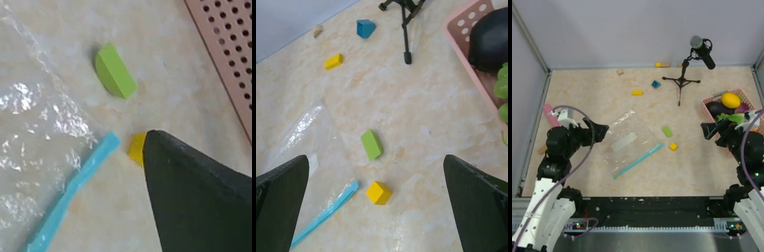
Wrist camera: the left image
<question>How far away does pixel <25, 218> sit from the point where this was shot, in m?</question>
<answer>Looking through the camera, pixel <25, 218> is about 0.369m away.</answer>
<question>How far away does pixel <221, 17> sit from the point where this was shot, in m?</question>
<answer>Looking through the camera, pixel <221, 17> is about 0.597m away.</answer>
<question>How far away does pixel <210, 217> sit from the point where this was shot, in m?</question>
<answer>Looking through the camera, pixel <210, 217> is about 0.106m away.</answer>
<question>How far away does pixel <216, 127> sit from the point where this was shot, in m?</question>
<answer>Looking through the camera, pixel <216, 127> is about 0.609m away.</answer>
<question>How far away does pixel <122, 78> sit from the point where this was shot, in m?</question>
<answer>Looking through the camera, pixel <122, 78> is about 0.468m away.</answer>
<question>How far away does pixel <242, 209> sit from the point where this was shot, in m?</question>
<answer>Looking through the camera, pixel <242, 209> is about 0.097m away.</answer>
